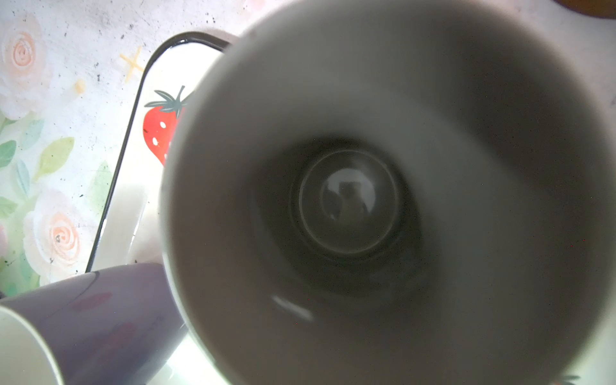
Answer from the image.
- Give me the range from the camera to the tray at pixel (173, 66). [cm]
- 16.2 cm
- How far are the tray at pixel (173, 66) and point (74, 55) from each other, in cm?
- 12.5 cm
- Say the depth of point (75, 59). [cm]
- 20.1 cm
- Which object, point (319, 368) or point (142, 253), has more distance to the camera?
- point (142, 253)
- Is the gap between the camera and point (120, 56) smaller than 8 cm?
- no
